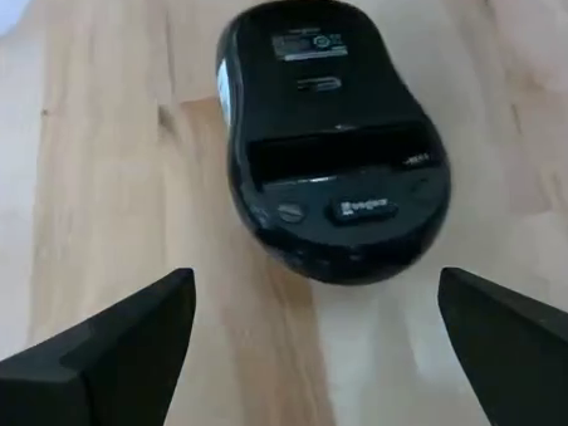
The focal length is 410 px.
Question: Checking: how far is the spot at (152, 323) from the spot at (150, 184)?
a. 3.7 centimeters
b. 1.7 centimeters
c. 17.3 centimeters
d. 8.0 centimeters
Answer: d

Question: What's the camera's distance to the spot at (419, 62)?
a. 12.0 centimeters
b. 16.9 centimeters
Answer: b

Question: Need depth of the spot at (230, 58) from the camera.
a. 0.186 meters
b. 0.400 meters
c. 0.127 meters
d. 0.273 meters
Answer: c

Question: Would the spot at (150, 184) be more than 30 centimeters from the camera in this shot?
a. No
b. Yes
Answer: a

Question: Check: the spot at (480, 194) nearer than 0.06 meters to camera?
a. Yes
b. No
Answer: b

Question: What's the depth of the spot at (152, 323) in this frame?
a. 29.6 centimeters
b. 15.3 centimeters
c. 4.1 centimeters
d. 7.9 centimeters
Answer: d

